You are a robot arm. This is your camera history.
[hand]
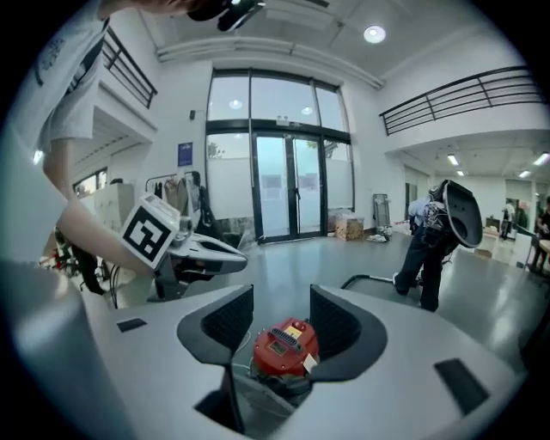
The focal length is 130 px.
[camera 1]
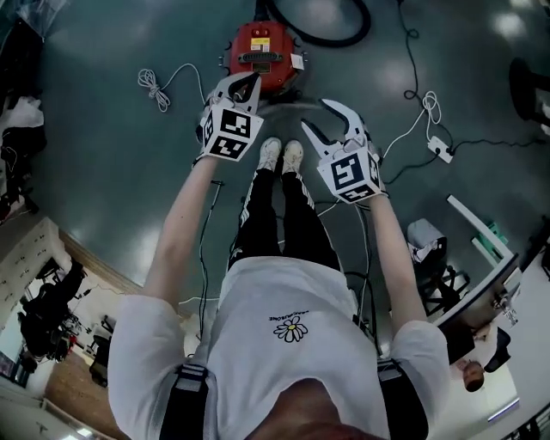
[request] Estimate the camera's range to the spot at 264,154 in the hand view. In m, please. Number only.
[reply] 2.5
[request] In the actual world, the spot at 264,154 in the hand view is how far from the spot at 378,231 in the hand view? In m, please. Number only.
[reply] 3.4
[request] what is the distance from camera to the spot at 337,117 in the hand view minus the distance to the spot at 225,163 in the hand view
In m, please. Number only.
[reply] 0.5
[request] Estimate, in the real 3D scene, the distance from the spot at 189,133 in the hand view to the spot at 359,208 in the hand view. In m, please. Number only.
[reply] 4.2
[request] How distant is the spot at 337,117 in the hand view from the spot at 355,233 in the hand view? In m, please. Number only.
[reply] 3.2
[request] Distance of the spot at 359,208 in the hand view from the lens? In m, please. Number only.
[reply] 3.1
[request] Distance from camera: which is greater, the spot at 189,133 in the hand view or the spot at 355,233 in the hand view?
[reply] spot at 355,233 in the hand view
